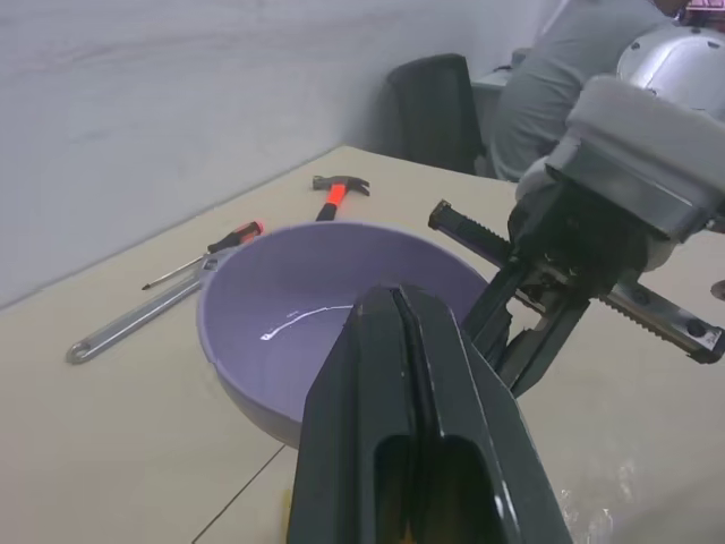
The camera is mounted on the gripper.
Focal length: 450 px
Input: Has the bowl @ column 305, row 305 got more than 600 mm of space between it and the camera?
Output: No.
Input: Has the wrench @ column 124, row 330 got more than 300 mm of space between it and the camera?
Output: Yes.
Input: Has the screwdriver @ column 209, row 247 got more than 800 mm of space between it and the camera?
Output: No.
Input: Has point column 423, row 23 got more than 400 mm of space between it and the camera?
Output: Yes.
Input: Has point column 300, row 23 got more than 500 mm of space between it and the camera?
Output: Yes.
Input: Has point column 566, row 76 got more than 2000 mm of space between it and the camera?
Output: No.
